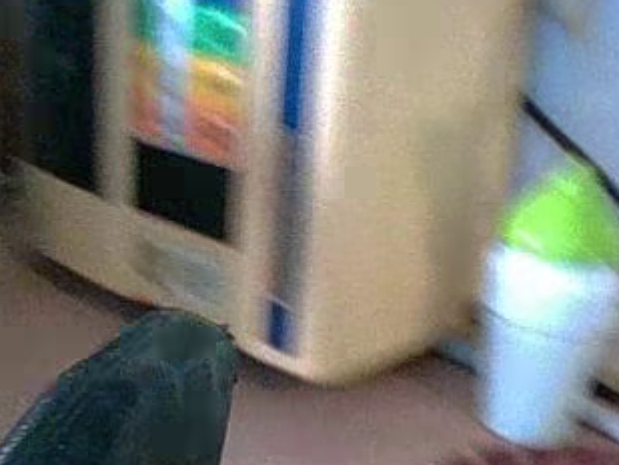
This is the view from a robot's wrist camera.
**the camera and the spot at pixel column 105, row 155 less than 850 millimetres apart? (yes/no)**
Yes

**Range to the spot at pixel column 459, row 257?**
Approximately 371 millimetres

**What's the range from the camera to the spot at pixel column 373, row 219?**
Approximately 311 millimetres

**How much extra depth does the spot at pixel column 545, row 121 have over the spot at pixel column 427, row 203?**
Approximately 68 millimetres

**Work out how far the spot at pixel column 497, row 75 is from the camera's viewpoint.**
Approximately 356 millimetres

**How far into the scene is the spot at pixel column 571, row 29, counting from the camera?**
Approximately 388 millimetres

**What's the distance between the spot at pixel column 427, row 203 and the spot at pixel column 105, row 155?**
Approximately 147 millimetres

